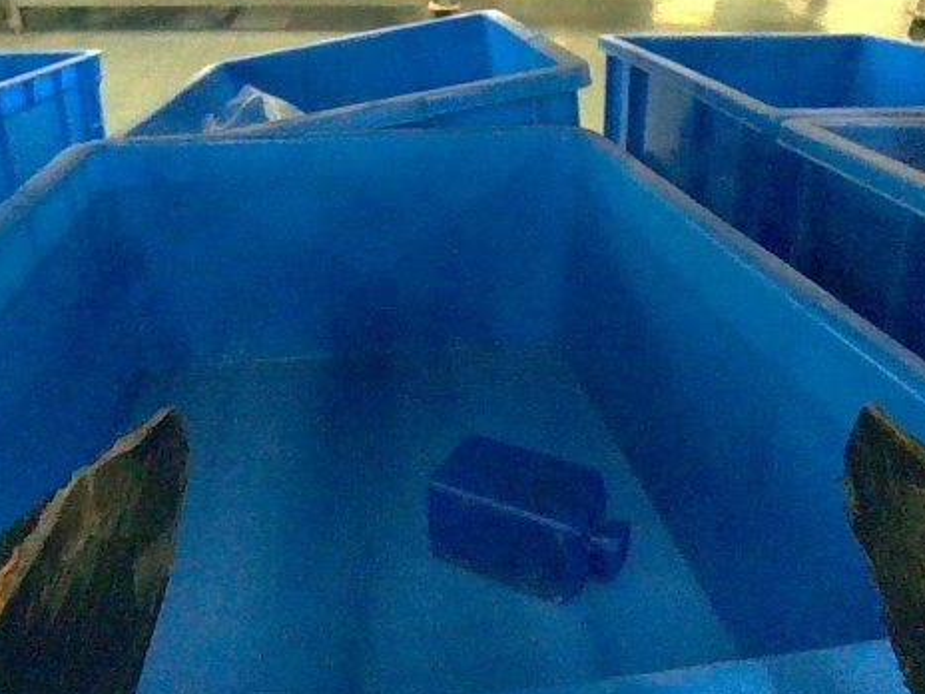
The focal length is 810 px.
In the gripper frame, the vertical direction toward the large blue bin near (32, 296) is down.
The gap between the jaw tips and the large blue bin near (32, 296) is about 33.8 cm.
